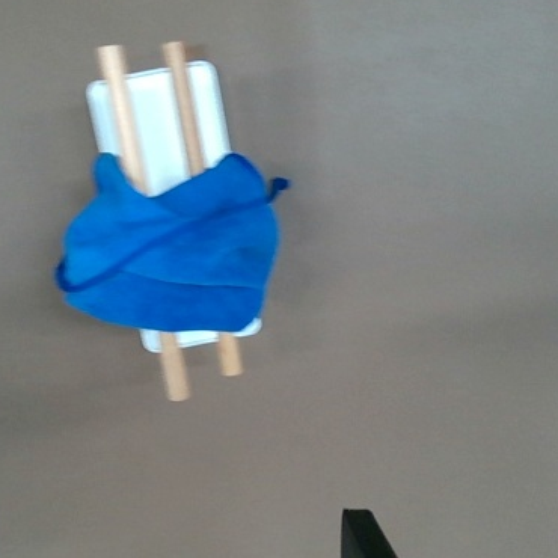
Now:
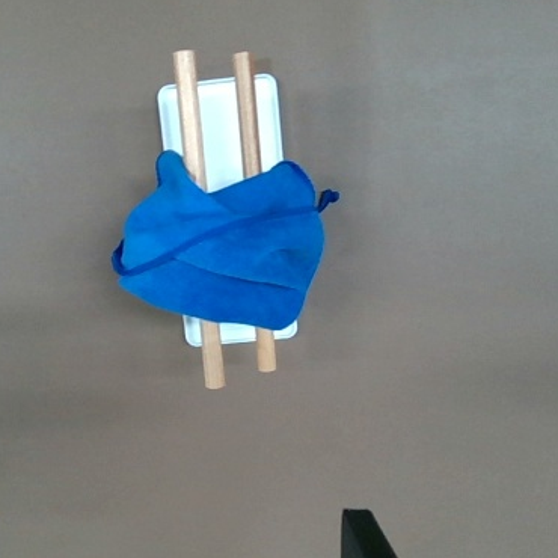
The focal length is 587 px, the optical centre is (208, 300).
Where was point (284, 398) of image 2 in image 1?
[252, 395]
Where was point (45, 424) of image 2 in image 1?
[7, 449]
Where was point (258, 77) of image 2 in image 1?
[194, 65]
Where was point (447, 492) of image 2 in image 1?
[423, 470]
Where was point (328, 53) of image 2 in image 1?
[264, 34]
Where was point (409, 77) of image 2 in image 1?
[350, 53]
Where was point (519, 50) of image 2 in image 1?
[459, 17]
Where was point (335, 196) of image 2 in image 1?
[286, 184]
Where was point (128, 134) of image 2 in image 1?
[62, 136]
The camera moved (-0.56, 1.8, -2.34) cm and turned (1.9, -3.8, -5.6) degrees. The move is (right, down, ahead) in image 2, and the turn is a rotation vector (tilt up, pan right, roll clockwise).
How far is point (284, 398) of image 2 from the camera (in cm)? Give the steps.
In image 1: (252, 395)
Lens distortion: small
Corrected for the turn = (252, 395) rotated by (-1.9, 3.8, 5.6) degrees = (281, 422)
Parallax in y = 422 - 398 = 24 px
Pixels from centre = 422 - 300 = 122 px
Depth = (focal length * move down - pixels from centre * move ahead) / parallax = (587 * 1.8 - 122 * (-2.34)) / 24 = (1056.6 - (-285.48)) / 24 = 1342.08 / 24 = 55.9 cm
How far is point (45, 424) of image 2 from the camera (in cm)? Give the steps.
In image 1: (7, 449)
Lens distortion: small
Corrected for the turn = (7, 449) rotated by (-1.9, 3.8, 5.6) degrees = (34, 448)
Parallax in y = 448 - 424 = 24 px
Pixels from centre = 448 - 300 = 148 px
Depth = (focal length * move down - pixels from centre * move ahead) / parallax = (587 * 1.8 - 148 * (-2.34)) / 24 = (1056.6 - (-346.32)) / 24 = 1402.92 / 24 = 58.5 cm
